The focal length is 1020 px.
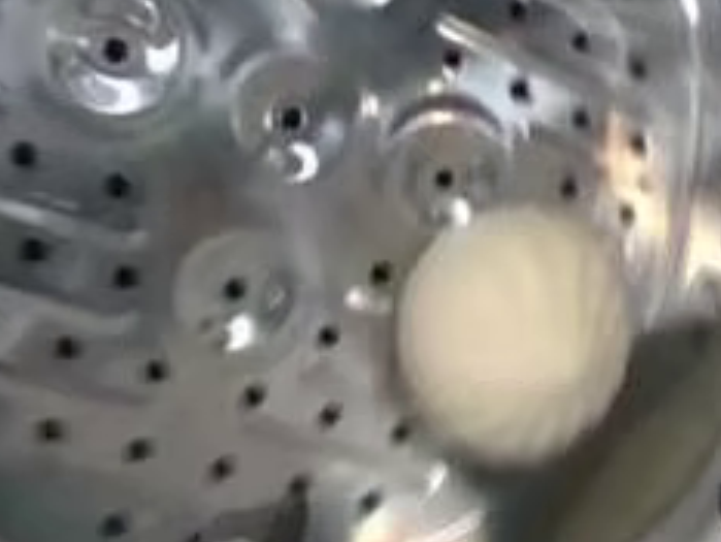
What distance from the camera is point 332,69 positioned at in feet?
0.98

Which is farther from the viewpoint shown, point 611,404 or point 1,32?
point 611,404

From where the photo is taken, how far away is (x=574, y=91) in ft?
1.07

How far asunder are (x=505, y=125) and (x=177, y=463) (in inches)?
5.57

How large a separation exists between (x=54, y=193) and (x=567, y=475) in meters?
0.17

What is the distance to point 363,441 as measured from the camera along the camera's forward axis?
318 millimetres

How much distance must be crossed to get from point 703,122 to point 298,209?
13.9 centimetres

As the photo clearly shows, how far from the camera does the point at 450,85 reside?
0.31 meters

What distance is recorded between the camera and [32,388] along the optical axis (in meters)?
0.29

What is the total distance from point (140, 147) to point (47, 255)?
0.124 ft

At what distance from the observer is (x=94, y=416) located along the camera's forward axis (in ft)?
0.96

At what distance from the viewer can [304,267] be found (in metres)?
0.30

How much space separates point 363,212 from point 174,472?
93 millimetres

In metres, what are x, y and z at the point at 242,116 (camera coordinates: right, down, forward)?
(-0.032, -0.043, 0.293)

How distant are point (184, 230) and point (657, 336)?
0.15m

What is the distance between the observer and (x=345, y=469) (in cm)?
31.8

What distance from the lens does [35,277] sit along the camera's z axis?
28.2cm

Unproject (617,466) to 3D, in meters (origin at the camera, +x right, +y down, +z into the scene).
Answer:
(0.080, 0.060, 0.308)

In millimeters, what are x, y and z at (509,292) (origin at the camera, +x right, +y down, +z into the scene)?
(43, 6, 290)

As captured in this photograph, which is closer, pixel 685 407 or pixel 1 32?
pixel 1 32
